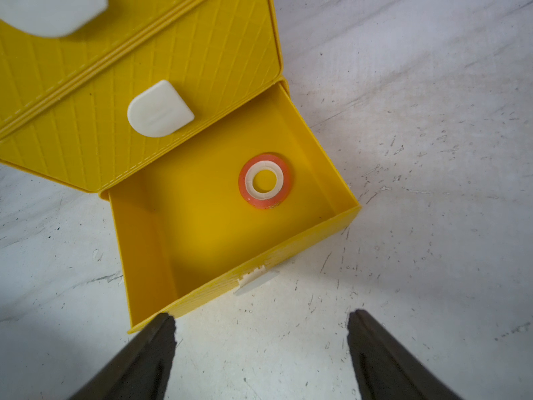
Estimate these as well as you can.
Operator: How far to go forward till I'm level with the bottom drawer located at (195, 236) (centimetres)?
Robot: 13 cm
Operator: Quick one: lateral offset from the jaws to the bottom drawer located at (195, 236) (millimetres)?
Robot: 70 mm left
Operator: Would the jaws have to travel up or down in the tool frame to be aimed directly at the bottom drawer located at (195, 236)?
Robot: down
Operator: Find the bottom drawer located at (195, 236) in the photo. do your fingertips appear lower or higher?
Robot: lower
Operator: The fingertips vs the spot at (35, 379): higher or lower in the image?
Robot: higher
